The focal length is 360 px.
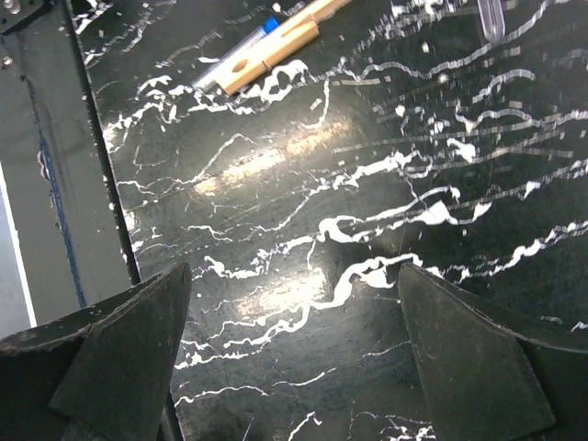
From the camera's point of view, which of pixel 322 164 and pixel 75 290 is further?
pixel 75 290

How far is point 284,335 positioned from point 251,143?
0.514ft

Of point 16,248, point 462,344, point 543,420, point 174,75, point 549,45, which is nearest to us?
point 543,420

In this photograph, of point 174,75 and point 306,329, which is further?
point 174,75

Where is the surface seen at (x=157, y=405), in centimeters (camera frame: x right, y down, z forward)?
(-4.4, 5.7, 11.3)

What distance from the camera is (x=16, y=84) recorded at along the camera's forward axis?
36.9 cm

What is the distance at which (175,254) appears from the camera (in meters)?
0.312

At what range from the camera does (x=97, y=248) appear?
0.335 meters

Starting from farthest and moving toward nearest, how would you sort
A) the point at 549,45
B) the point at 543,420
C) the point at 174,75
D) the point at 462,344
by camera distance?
the point at 174,75 → the point at 549,45 → the point at 462,344 → the point at 543,420

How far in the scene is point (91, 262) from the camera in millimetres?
336

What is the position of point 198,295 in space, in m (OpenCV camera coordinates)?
(-0.084, 0.060, 0.304)

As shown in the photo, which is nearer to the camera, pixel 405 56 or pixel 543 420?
pixel 543 420

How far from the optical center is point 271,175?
11.42 inches

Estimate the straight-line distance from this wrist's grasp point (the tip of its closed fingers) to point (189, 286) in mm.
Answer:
44

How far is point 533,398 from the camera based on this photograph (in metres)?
0.064

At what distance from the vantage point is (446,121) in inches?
10.00

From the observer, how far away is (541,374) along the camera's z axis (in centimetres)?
6.1

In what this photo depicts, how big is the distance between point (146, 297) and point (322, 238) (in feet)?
0.599

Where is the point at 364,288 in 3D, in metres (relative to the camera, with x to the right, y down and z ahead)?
(0.049, 0.047, 0.266)

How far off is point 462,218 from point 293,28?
0.624ft

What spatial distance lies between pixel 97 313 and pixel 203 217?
0.715 feet

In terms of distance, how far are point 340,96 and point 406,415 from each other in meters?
0.240

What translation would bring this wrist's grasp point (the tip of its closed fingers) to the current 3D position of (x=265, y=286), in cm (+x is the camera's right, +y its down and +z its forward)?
(-2.4, 3.0, 13.9)

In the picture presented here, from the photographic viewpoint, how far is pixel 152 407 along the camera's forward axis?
109 millimetres

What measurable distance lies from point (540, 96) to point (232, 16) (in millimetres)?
246

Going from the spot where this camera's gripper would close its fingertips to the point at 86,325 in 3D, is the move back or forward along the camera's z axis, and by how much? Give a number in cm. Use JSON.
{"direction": "back", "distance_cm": 6.6}

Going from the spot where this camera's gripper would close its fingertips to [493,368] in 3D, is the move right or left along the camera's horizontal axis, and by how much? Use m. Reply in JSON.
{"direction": "right", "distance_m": 0.044}
